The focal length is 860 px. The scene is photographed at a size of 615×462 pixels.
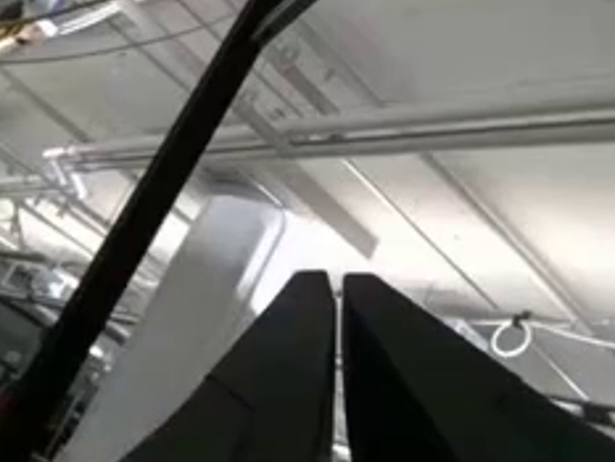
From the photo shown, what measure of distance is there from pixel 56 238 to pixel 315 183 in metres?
2.001

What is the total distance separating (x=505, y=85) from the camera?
10.674 feet

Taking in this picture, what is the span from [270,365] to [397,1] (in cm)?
320.2

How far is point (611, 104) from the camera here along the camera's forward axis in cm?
280.8

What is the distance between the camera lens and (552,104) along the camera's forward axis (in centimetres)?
299.8

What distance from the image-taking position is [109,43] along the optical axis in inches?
166.56

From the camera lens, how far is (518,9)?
2912 millimetres

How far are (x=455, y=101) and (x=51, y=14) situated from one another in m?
2.040

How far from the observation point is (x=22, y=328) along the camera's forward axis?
534.2 cm

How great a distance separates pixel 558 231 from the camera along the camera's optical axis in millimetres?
3733

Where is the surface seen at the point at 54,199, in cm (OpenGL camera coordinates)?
(-165.7, 21.0, -549.6)

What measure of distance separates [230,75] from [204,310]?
11.994ft

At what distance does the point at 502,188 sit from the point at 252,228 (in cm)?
166.6

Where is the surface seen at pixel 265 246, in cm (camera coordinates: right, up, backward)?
(-24.4, -8.1, -480.7)

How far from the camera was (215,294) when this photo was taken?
15.147 ft

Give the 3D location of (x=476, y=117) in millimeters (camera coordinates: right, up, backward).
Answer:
(633, 433, -3248)

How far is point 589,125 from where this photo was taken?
2.866 meters
